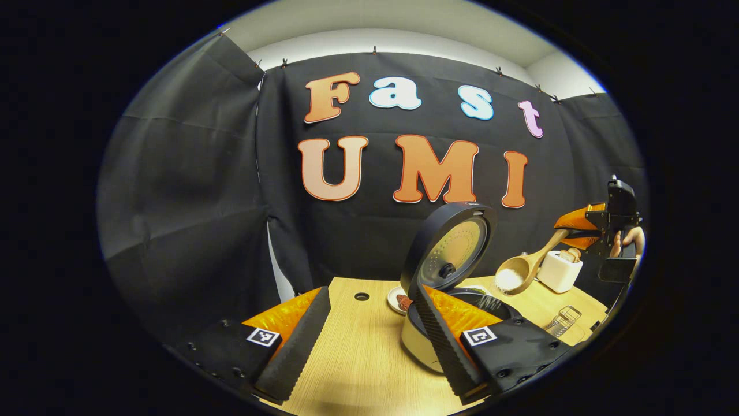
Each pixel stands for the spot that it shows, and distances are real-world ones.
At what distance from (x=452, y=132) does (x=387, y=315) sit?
849 millimetres

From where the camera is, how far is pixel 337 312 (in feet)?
1.706

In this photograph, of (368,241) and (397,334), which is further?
(368,241)

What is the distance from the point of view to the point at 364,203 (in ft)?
2.530

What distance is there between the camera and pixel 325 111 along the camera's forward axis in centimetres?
70.6

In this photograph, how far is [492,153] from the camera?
2.236 feet

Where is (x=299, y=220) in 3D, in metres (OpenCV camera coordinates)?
(-0.363, 0.050, 0.895)

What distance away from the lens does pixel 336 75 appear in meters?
0.663

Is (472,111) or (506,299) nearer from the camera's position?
(506,299)

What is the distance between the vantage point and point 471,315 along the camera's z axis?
87 mm

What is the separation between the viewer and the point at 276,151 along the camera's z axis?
2.552ft

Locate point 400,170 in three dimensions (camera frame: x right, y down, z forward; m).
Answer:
(0.119, -0.188, 0.721)

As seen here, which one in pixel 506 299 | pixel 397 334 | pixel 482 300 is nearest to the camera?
pixel 482 300

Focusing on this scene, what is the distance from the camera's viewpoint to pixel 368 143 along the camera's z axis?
2.338 ft

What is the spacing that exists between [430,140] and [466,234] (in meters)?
0.523

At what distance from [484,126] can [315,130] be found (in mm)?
793

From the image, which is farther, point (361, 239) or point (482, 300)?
point (361, 239)

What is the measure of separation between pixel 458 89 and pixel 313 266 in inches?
51.54

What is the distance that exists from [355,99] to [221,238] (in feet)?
2.809

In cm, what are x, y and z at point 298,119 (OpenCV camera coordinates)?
(-34.4, -49.7, 73.1)

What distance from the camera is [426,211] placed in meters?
0.740

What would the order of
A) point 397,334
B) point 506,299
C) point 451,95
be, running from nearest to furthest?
point 397,334, point 506,299, point 451,95

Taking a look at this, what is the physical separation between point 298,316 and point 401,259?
2.438ft
